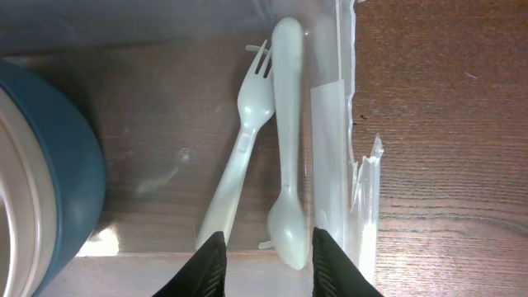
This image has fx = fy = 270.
To point right at the dark blue bowl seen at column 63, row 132, I need to shift 11.0 cm left and 1.8 cm up.
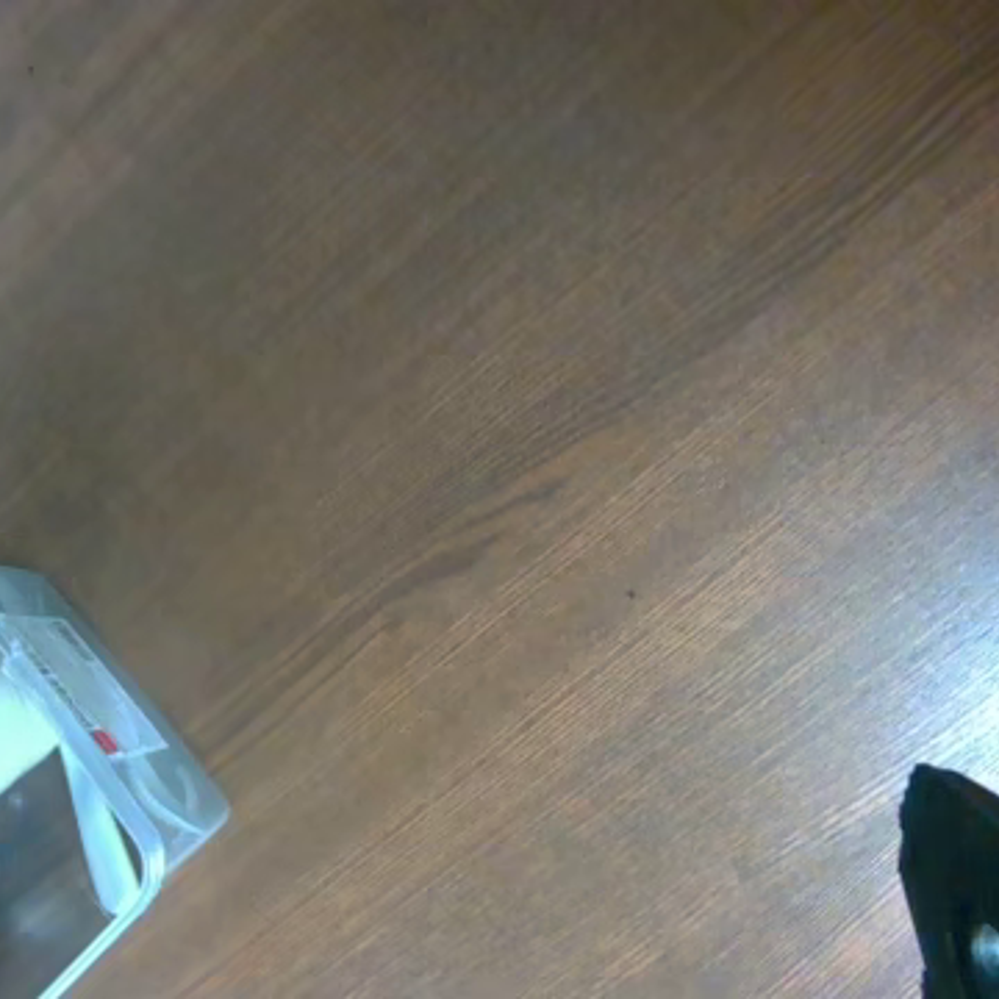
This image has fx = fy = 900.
To point right at the container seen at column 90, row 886, I need to shift 16.2 cm left and 28.2 cm down.
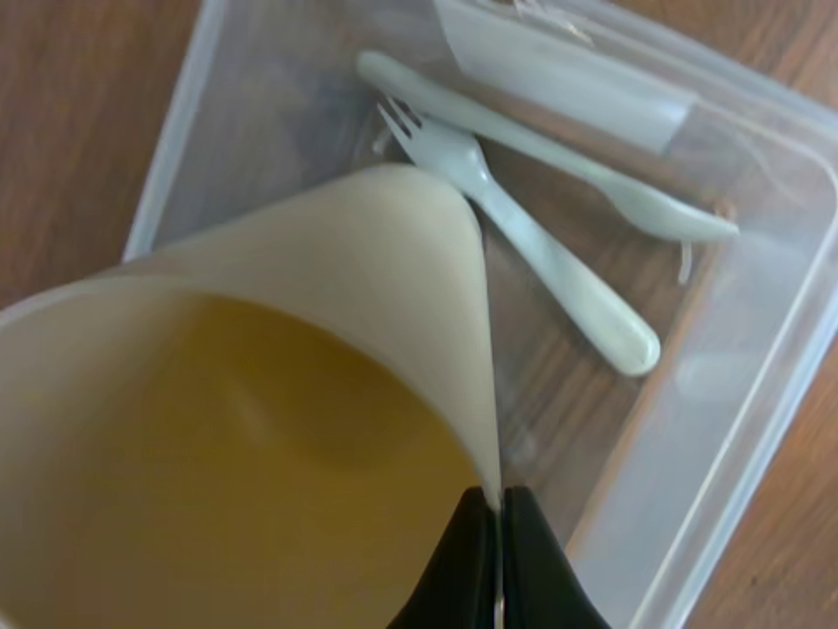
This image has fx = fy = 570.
To point right at the white fork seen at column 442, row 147, I need to shift 2.5 cm left and 3.1 cm up.
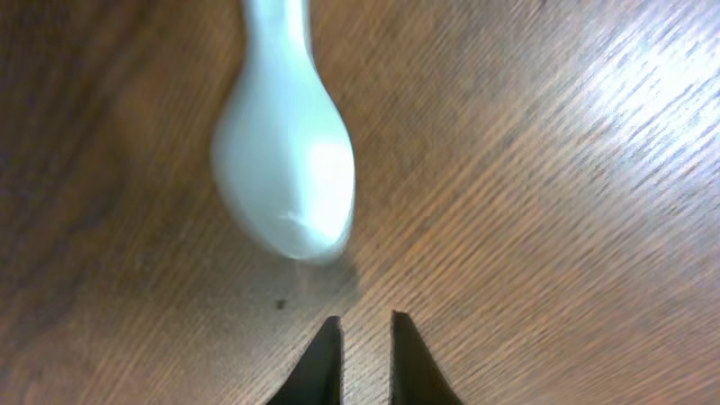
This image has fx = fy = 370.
To point right at the spoon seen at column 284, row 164, I need to shift 1.9 cm left and 4.1 cm up.
